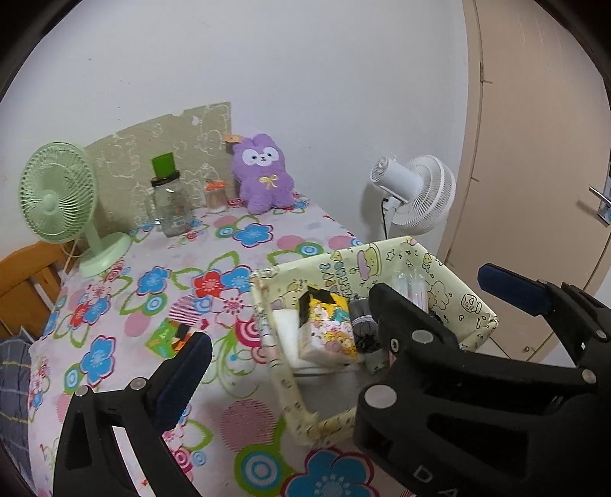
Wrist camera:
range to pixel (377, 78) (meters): 0.586
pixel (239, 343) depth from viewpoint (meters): 0.273
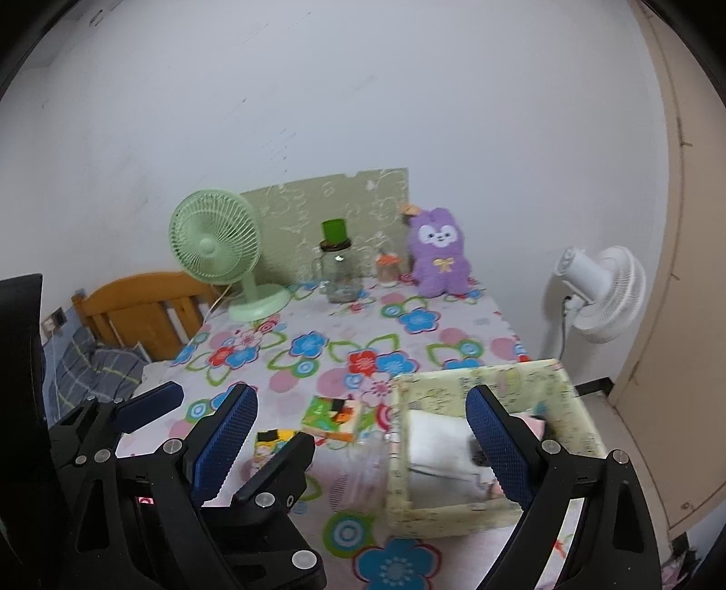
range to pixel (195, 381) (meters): 0.466
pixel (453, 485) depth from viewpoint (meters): 0.252
